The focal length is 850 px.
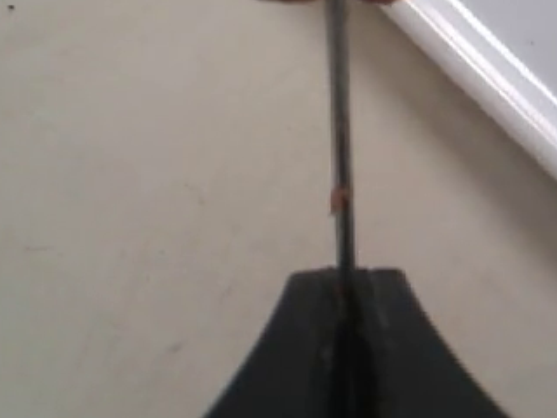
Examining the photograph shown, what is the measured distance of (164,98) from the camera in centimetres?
23.6

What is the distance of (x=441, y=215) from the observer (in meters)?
0.234

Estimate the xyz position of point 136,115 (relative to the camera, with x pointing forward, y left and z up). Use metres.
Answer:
(0.237, 0.039, 0.026)

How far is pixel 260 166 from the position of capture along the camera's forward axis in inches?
9.28

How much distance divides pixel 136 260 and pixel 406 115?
83 millimetres

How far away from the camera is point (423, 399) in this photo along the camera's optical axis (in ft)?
0.276

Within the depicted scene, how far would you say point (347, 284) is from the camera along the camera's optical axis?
0.365 feet

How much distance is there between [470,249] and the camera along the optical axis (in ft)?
0.767

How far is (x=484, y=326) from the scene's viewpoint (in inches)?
9.21

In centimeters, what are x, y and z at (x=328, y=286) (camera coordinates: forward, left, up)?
(11.1, -0.6, -1.0)

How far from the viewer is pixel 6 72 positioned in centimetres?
23.8

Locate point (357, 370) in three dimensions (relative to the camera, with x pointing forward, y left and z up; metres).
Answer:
(0.104, -0.009, -0.019)

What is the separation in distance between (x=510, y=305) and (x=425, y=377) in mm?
153

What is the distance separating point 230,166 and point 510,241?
79 mm

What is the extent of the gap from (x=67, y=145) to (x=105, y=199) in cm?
1.8

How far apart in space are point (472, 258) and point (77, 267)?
10.7cm

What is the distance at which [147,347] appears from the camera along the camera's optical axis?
238 mm

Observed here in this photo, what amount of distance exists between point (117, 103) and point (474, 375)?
0.121m
